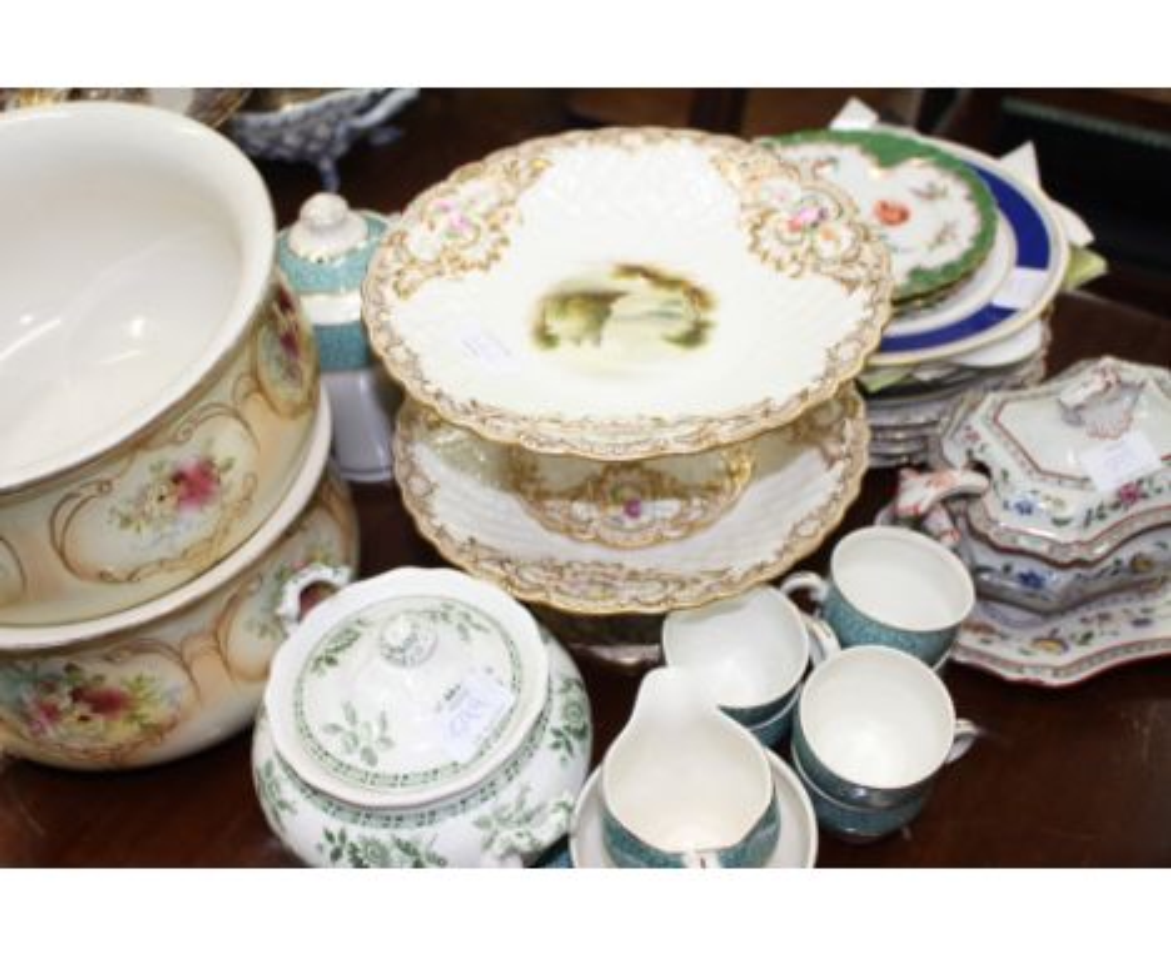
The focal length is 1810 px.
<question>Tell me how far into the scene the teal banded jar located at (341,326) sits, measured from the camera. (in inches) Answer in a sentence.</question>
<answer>Relative to the camera, the teal banded jar located at (341,326) sits at a depth of 36.1 inches.</answer>
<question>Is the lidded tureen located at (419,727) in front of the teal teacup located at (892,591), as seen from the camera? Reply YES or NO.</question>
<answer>YES</answer>
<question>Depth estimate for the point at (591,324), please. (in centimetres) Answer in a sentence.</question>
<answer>The distance between the lens and the point at (591,324) is 86.5 centimetres.</answer>
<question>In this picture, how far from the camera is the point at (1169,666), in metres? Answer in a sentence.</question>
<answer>The distance between the lens and the point at (1169,666) is 0.896 metres.</answer>
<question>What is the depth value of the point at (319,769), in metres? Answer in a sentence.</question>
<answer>The distance from the camera to the point at (319,769) is 0.750 metres.</answer>
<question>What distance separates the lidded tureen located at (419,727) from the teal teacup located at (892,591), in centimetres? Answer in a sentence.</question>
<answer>The teal teacup located at (892,591) lies at a distance from the lidded tureen located at (419,727) of about 26.9 centimetres.</answer>
